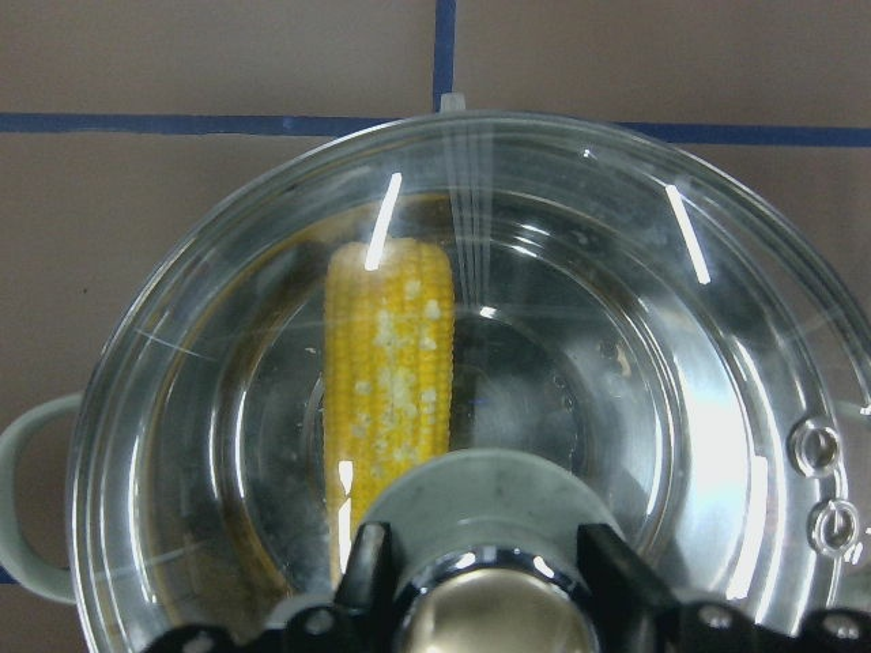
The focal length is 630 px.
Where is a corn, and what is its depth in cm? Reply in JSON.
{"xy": [388, 313], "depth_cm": 22.3}
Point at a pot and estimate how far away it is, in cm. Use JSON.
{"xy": [585, 363], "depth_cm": 26.0}
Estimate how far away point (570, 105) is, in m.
0.321
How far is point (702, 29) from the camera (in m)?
0.320
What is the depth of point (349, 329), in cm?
22.6
